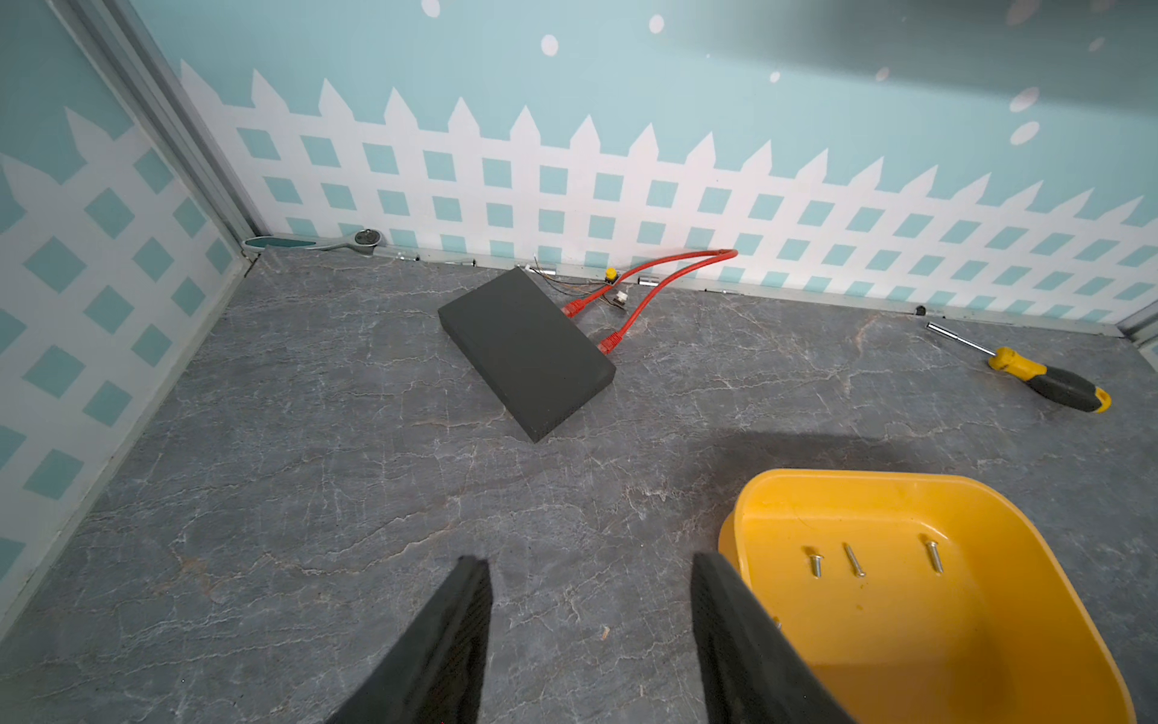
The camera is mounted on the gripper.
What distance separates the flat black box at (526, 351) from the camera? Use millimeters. Around 385 millimeters.
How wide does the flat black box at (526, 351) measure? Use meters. Around 0.101 meters.
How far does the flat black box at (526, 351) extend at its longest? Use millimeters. Around 161 millimeters.
